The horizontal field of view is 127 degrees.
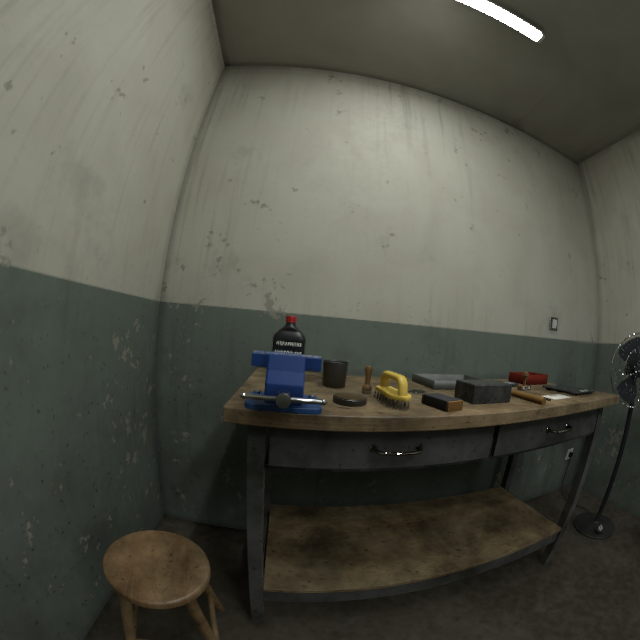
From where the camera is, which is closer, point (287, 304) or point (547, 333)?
point (287, 304)

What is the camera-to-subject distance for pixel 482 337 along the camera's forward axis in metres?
1.359

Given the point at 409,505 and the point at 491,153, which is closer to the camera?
the point at 409,505

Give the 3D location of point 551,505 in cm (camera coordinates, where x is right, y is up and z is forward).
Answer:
(159.1, -127.5, 122.9)

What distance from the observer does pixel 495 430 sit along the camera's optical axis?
0.715 metres

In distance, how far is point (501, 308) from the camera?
1.379m

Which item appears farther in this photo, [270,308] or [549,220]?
[549,220]

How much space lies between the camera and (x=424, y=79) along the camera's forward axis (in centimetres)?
128.9

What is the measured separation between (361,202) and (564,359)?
1.663 meters

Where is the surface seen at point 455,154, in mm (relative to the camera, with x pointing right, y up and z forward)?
(807, 986, 1392)

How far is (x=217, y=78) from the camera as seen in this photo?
4.081 feet

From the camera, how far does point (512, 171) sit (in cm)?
143.9

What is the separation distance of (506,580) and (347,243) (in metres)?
1.799

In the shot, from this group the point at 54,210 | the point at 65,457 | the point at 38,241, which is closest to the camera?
the point at 38,241

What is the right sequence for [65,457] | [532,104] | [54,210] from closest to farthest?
[54,210]
[65,457]
[532,104]

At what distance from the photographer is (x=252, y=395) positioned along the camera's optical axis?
50.9 centimetres

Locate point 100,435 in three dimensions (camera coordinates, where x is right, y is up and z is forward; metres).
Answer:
(-0.746, -0.393, 0.726)

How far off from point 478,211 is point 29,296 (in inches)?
75.97

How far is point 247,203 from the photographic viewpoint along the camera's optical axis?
4.140 ft

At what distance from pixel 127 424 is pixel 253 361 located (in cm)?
79.9

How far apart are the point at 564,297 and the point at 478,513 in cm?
145.7

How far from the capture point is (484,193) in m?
1.400

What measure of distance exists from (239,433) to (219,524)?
576 millimetres
